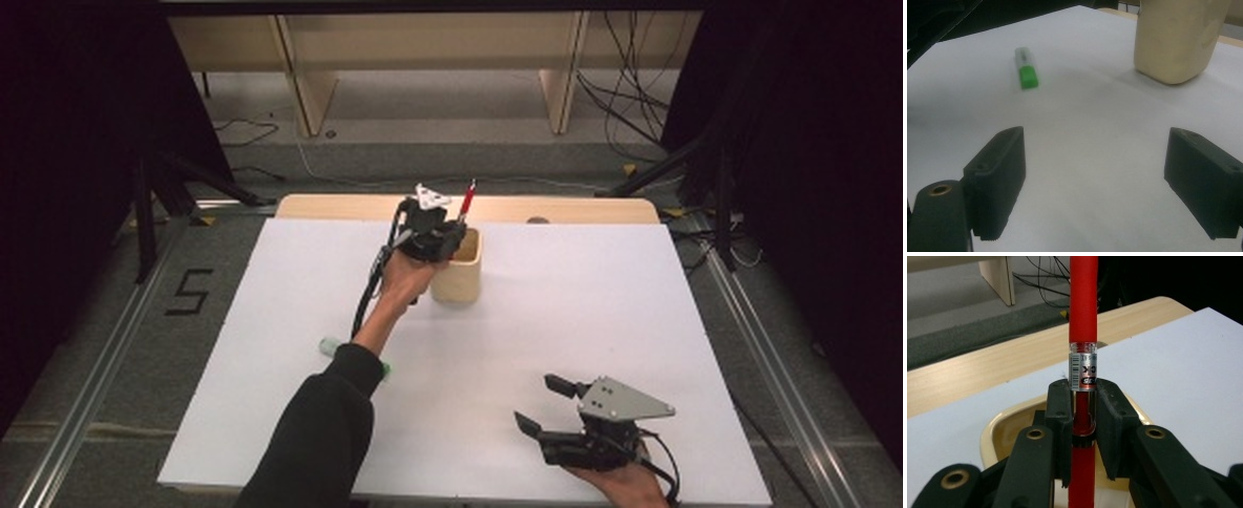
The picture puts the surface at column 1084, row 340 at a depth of 9.8 cm.
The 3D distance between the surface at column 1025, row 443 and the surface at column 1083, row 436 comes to 3.6 cm.
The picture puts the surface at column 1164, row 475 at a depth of 5.5 cm.
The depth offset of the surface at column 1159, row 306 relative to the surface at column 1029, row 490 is 41.8 cm.
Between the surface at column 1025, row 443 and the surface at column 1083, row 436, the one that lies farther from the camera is the surface at column 1083, row 436.
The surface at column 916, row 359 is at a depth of 120.4 cm.
